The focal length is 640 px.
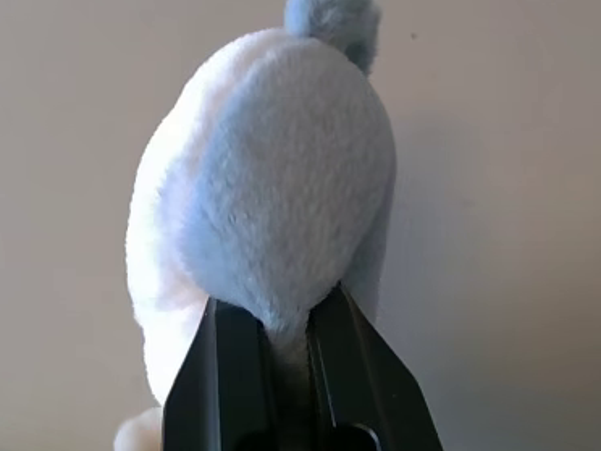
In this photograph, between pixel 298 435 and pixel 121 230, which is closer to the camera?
pixel 298 435

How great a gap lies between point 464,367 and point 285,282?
0.10m

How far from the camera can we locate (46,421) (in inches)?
7.83

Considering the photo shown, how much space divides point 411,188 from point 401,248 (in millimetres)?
24

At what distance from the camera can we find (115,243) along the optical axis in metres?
0.23

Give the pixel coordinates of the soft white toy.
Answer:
(285, 181)

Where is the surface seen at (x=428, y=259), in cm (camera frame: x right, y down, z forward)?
(4.2, 1.1, 20.9)

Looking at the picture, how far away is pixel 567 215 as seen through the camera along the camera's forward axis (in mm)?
211

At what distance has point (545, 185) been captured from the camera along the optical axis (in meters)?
0.22

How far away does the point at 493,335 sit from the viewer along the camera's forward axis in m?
0.19

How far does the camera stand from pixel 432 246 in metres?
0.21

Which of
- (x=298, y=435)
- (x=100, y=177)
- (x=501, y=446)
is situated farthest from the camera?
(x=100, y=177)

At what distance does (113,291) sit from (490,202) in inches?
5.26

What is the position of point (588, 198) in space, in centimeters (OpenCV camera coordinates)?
(9.5, -0.9, 21.3)

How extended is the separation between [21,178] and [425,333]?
171mm

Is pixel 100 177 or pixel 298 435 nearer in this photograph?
pixel 298 435

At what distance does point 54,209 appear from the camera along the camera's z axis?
0.802 feet

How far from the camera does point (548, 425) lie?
0.586 ft
